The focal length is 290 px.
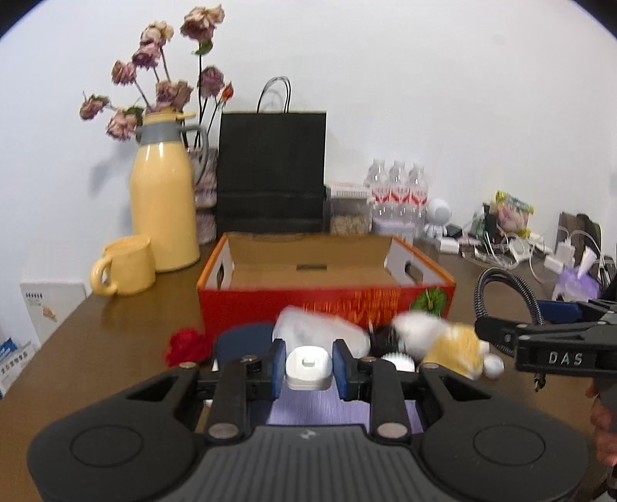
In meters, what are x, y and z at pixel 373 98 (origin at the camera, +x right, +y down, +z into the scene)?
(0.178, -0.505, 0.672)

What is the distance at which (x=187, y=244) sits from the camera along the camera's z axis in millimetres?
539

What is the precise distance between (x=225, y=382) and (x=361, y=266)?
504mm

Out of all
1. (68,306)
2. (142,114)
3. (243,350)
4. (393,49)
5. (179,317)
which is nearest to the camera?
(243,350)

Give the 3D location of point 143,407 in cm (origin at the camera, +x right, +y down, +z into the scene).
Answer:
(-4.5, 3.4, 6.2)

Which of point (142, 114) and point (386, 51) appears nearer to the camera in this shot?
point (142, 114)

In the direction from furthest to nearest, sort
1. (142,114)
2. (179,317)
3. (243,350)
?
1. (142,114)
2. (179,317)
3. (243,350)

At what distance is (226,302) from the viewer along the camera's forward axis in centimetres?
31.5

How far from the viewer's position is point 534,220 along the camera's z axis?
865mm

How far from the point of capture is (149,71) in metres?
0.556

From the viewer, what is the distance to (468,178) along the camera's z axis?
2.576 ft

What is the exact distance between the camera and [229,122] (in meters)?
0.580

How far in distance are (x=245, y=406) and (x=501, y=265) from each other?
781 mm

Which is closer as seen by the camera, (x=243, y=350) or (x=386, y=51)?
(x=243, y=350)

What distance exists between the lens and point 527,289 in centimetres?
21.5

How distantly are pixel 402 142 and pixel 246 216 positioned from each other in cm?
48.9

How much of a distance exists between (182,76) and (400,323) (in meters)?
0.813

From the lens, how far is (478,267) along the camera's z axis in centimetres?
61.9

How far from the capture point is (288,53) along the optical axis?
600mm

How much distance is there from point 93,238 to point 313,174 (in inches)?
28.54

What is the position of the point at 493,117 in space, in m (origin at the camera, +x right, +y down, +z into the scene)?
(0.618, -0.543, 0.702)

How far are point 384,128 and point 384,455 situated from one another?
2.715 ft
